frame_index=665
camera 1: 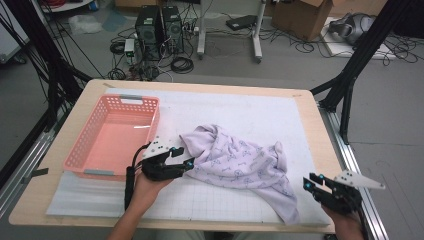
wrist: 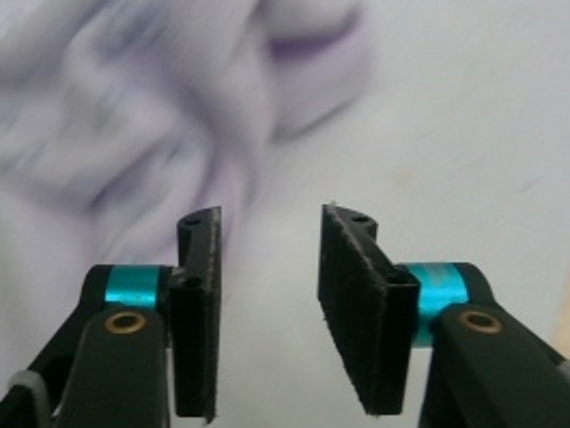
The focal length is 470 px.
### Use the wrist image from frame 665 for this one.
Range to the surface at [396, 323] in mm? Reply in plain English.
Its depth is about 77 mm.

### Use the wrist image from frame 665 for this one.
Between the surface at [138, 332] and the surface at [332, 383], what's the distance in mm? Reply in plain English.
Approximately 111 mm.

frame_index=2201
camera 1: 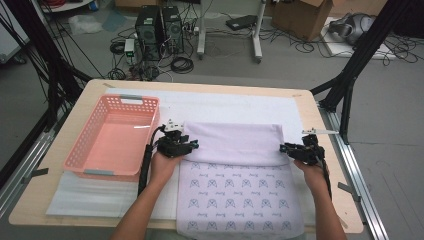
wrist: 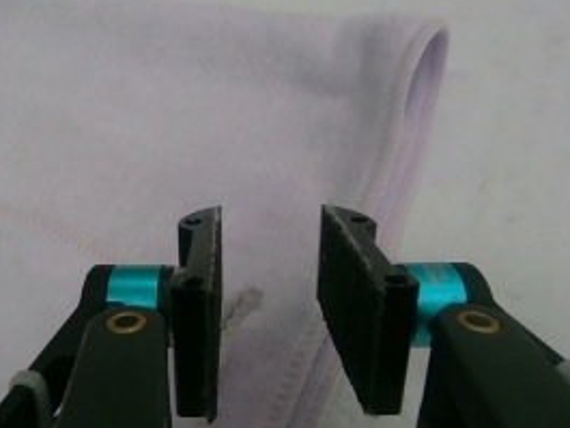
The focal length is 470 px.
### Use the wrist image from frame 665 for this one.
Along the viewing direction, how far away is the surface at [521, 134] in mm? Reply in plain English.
Looks like 247 mm.

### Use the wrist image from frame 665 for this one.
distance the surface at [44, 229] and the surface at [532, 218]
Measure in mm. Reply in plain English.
205 mm

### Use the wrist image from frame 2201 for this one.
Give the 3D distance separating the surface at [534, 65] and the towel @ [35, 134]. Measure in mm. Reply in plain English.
My estimate is 187 mm.

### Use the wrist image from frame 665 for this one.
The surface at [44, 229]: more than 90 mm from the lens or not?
Yes.

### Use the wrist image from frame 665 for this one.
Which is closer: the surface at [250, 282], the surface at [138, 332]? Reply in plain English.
The surface at [138, 332] is the nearer one.

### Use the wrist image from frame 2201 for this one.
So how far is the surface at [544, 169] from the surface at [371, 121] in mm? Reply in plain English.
~53 mm

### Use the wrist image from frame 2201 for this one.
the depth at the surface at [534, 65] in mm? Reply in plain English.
Around 171 mm.

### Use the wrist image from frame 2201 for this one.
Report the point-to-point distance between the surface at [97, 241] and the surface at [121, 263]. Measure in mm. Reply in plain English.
15 mm or so.

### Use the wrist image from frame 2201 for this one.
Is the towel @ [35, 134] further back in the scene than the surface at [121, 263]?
Yes.

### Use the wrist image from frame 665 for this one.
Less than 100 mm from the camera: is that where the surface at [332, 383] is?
No.

